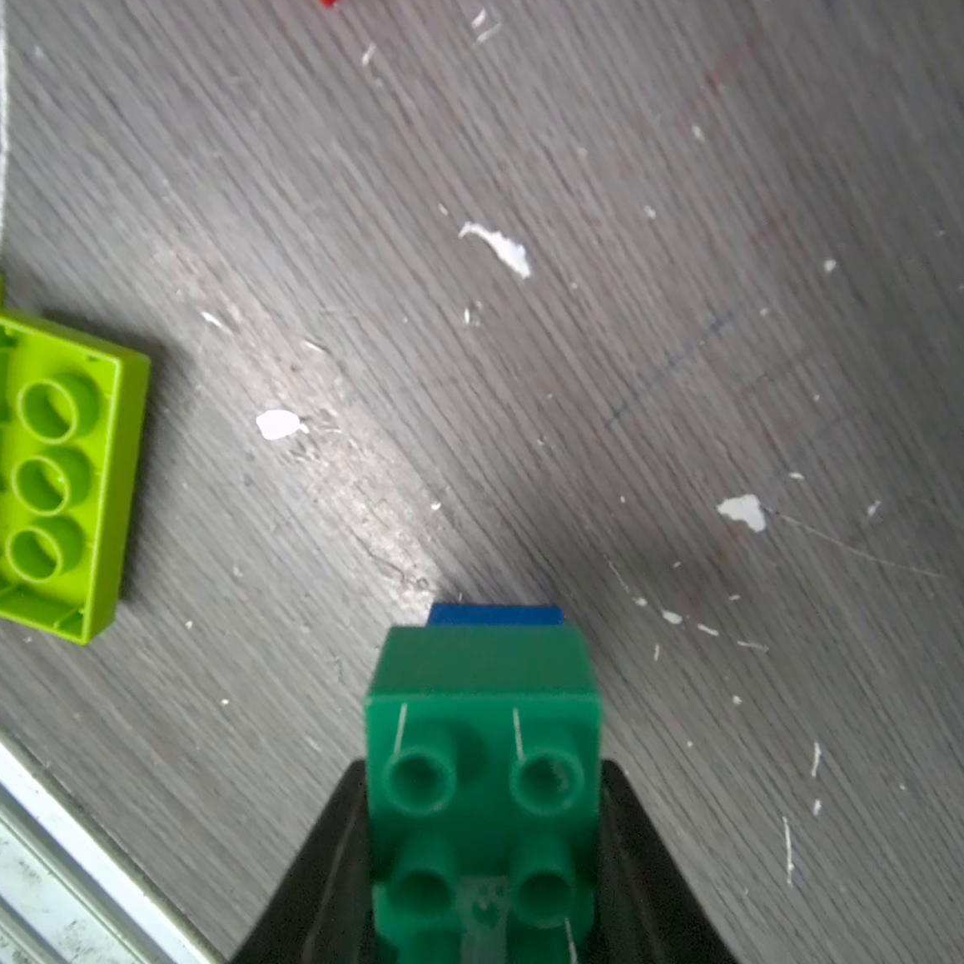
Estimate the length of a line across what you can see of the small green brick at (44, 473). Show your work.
Real span ≈ 6.5 cm
Edges: (27, 625), (61, 326)
Apparent span = sqrt((61 - 27)^2 + (625 - 326)^2) = 301 px
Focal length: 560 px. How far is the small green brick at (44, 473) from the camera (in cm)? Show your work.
Distance from the camera = focal length * real span / apparent span = 560 * 6.5 / 301 = 12.1 cm
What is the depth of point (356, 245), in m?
0.115
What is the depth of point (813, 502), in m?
0.122
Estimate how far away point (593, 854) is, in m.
0.077
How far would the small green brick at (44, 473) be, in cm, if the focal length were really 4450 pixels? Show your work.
Distance from the camera = focal length * real span / apparent span = 4450 * 6.5 / 301 = 96.1 cm
